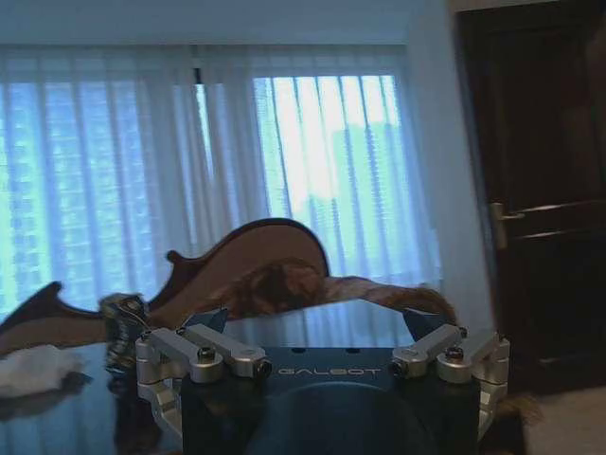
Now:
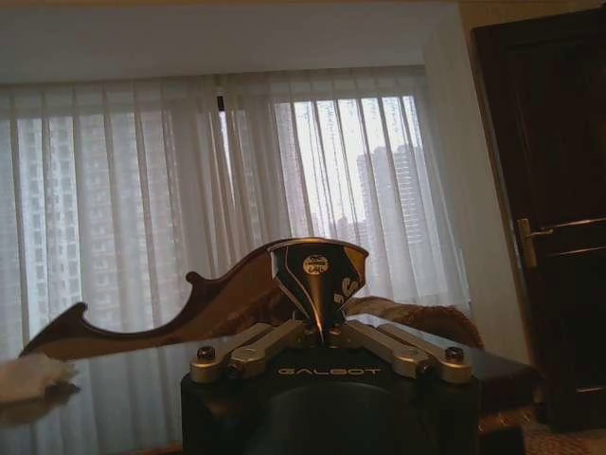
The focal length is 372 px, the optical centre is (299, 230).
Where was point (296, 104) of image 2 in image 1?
[276, 80]
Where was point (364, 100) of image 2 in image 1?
[344, 78]
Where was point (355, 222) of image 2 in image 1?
[332, 199]
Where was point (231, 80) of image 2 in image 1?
[208, 50]
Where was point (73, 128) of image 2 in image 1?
[37, 95]
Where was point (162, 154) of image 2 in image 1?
[136, 127]
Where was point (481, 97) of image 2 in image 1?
[462, 81]
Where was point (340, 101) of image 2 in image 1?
[320, 78]
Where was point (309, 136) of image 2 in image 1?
[288, 113]
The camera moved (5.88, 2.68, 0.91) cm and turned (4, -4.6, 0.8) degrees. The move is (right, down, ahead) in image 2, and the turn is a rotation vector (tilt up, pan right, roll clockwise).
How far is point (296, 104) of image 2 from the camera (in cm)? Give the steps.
Match in image 1: (276, 80)
Lens distortion: small
With the camera's turn undone = (276, 80) rotated by (-4, 4.6, -0.8) degrees = (304, 110)
Parallax in x = 304 - 296 = 8 px, too small to triangulate
Estimated depth ≈ 278.2 cm
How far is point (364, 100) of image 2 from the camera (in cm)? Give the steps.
Match in image 1: (344, 78)
Lens distortion: small
With the camera's turn undone = (344, 78) rotated by (-4, 4.6, -0.8) degrees = (371, 105)
Parallax in x = 371 - 364 = 7 px, too small to triangulate
Estimated depth ≈ 286.8 cm
